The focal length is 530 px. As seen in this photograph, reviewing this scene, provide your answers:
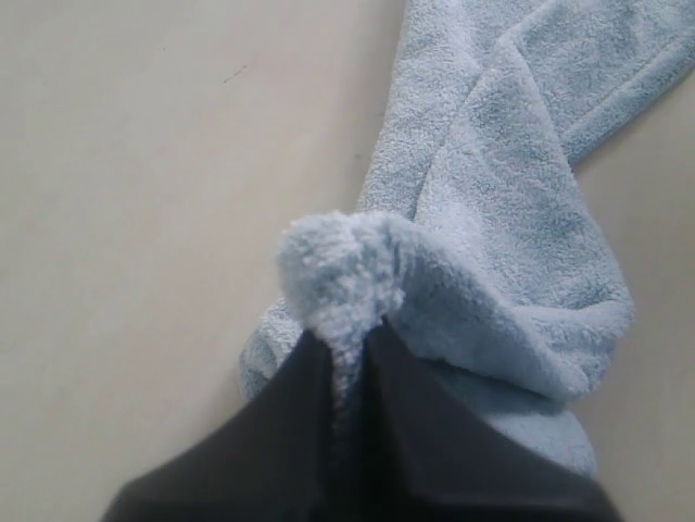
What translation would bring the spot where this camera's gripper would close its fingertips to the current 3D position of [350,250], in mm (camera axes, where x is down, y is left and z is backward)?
(-29, 1, -6)

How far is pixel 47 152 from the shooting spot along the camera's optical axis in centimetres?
37.8

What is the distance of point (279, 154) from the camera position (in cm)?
37.3

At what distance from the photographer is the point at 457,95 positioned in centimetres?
34.9

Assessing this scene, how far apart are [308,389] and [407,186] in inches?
9.52

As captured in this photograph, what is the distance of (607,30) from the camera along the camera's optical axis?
387 mm

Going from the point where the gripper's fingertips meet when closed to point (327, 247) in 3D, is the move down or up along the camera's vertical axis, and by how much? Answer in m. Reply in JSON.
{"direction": "up", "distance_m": 0.029}

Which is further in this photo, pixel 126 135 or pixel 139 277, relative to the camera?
pixel 126 135

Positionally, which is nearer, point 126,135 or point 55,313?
point 55,313

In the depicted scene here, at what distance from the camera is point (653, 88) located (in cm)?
37.3

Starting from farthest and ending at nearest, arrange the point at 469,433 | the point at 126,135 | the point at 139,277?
the point at 126,135
the point at 139,277
the point at 469,433

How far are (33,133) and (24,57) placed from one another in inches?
2.97

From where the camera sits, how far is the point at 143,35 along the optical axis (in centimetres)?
42.5

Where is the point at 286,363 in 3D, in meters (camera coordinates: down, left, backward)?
(0.022, 0.010, -0.093)

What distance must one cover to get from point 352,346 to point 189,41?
37.7cm

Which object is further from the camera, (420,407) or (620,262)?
(620,262)

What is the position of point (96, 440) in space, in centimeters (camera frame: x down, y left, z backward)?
(11.2, 13.7, -29.7)

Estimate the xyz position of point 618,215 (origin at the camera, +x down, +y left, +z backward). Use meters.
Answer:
(-0.013, -0.174, -0.343)

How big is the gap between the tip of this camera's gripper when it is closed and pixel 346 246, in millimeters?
30

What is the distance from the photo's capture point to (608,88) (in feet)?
1.226

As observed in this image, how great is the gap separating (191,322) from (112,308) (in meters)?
0.050

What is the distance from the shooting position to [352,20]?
16.65 inches

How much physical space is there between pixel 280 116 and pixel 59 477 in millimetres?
259

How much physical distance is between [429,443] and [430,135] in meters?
0.283

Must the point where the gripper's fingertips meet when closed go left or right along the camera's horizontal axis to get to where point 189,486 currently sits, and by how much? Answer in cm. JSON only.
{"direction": "left", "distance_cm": 1.8}

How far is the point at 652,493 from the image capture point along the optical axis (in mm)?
277

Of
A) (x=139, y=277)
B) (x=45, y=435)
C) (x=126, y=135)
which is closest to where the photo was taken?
(x=45, y=435)
